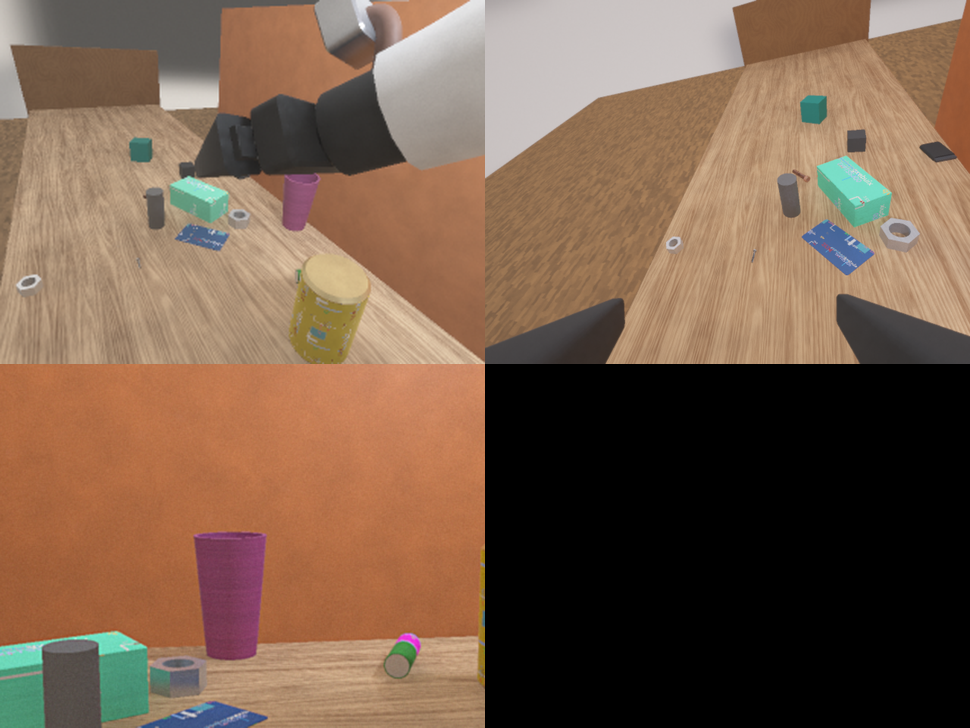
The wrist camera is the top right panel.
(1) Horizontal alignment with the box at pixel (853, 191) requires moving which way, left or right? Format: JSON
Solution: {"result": "right"}
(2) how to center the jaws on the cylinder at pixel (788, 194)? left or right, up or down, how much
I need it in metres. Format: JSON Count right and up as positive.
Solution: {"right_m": 0.096, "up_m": 0.013}
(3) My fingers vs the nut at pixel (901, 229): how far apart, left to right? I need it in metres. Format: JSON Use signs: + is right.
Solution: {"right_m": 0.240}
